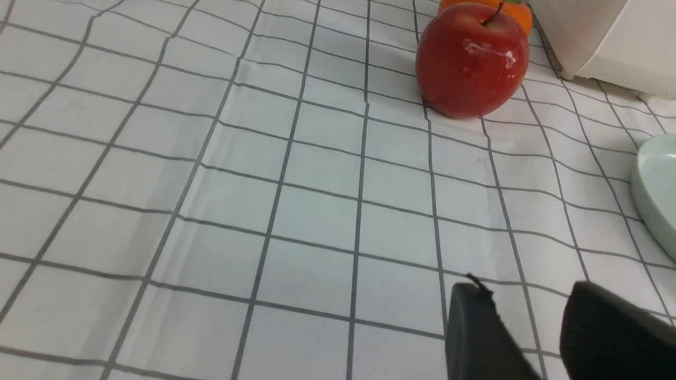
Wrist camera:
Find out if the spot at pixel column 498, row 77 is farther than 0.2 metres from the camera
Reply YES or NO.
YES.

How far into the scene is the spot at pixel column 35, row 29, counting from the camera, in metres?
About 0.307 metres.

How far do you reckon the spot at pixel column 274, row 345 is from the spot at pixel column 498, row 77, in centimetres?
About 23.3 centimetres.

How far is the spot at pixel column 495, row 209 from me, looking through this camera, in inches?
About 12.0 inches.

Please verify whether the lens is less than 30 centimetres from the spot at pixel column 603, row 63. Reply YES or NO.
NO.

